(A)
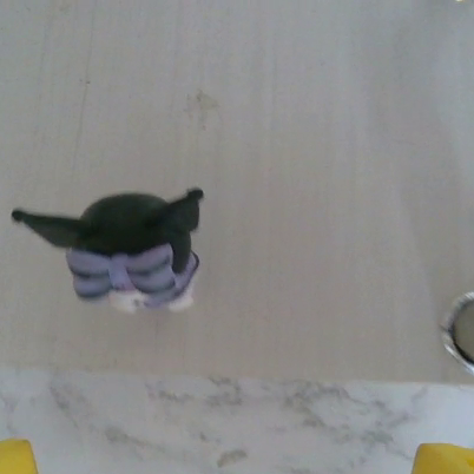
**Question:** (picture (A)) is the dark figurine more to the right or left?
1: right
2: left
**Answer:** 2

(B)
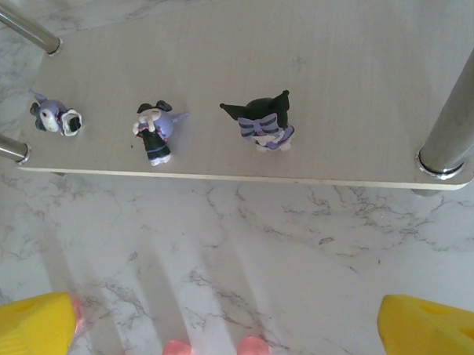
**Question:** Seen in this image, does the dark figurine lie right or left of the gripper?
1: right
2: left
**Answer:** 2

